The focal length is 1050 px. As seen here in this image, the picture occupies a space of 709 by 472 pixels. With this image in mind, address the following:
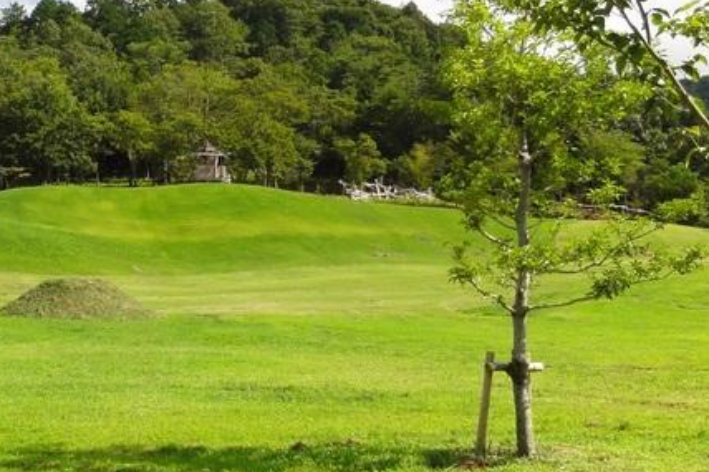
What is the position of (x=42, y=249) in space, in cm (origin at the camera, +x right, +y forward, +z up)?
(-2029, 6617, -92)

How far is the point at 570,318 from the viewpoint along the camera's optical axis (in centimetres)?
3973

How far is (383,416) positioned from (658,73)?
41.5 feet

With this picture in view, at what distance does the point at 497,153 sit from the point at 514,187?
559 mm

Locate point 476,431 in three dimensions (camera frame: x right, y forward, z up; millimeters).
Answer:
(1685, 15719, -2793)

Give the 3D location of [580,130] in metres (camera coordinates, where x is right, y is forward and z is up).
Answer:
(2.98, 14.65, 1.45)

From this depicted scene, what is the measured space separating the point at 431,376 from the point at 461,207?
8.78 metres

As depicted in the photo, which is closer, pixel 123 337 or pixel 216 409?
pixel 216 409

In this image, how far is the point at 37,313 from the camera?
3228 cm

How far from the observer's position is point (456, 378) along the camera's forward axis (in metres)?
23.1

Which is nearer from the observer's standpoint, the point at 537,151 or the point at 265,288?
the point at 537,151

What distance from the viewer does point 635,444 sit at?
605 inches

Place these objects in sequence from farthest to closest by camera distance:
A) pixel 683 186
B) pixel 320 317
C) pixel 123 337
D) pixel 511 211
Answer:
1. pixel 320 317
2. pixel 123 337
3. pixel 511 211
4. pixel 683 186

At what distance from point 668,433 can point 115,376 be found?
10616mm

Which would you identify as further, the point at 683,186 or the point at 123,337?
the point at 123,337

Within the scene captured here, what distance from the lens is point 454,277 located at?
15.8 metres

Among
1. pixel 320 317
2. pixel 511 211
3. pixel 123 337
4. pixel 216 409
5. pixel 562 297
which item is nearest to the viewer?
pixel 511 211

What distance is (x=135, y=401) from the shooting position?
1818 cm

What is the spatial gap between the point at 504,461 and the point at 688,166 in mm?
8181

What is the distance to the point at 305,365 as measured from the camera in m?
24.5

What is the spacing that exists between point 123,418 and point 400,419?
14.5 ft

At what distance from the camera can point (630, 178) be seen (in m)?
14.8

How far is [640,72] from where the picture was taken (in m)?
5.71
